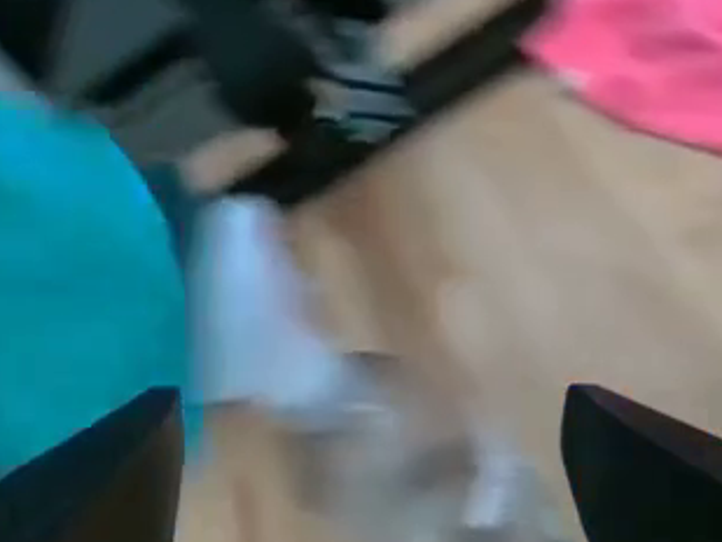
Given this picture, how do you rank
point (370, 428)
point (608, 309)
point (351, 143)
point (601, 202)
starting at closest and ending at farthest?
1. point (370, 428)
2. point (608, 309)
3. point (601, 202)
4. point (351, 143)

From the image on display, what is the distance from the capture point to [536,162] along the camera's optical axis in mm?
577

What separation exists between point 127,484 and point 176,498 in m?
0.021

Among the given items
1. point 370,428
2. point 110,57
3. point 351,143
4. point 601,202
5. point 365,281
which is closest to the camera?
point 370,428

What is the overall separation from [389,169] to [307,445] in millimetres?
411

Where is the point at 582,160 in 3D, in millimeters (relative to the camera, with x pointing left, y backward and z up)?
(-157, -554, 79)

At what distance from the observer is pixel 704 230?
47.1cm

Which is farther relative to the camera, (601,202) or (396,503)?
(601,202)

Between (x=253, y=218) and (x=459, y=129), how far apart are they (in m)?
0.409

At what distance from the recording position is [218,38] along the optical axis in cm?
58.1

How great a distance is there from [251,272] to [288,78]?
379 millimetres

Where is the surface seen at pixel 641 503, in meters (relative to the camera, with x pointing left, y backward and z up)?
(-0.031, -0.086, -0.026)

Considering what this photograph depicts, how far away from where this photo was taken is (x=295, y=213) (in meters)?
0.691

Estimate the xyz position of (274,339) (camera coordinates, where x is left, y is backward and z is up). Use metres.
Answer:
(0.028, -0.245, -0.022)

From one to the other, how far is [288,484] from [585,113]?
34.9 cm

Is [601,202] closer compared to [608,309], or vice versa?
[608,309]

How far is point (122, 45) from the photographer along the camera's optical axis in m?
1.016

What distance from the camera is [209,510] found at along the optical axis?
0.537 meters

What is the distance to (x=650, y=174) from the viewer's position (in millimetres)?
517

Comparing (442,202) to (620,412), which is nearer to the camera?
(620,412)

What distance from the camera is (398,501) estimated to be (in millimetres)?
290

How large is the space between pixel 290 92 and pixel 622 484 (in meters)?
0.556

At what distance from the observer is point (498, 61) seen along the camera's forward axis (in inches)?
26.11
